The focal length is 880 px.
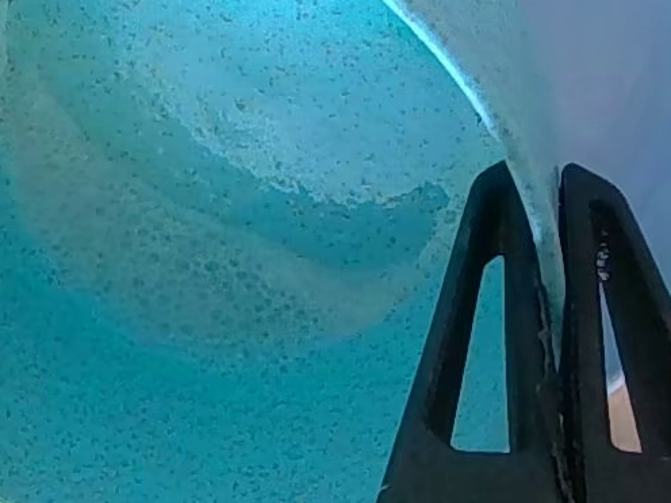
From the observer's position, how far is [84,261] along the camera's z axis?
0.598 feet

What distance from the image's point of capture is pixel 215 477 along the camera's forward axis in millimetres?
172

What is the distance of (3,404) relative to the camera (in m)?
0.167

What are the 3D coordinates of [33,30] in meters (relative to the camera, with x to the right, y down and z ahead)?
(-0.055, -0.041, 0.168)

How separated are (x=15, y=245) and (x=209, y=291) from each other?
0.123ft

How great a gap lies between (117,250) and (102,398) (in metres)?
0.029

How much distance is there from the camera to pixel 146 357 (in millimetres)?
184

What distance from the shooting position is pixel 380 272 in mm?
183

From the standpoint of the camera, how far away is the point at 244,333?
0.186m

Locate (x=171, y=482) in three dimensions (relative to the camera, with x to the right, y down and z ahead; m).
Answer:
(-0.030, 0.043, 0.170)

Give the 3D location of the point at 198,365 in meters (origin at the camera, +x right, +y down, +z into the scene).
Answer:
(-0.027, 0.023, 0.184)

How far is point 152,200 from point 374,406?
6.1cm

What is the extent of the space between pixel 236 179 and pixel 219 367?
0.126 feet

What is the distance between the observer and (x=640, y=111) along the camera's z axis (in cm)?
18.8

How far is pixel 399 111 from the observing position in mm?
167

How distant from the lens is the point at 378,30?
15.9cm

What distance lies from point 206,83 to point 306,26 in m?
0.025
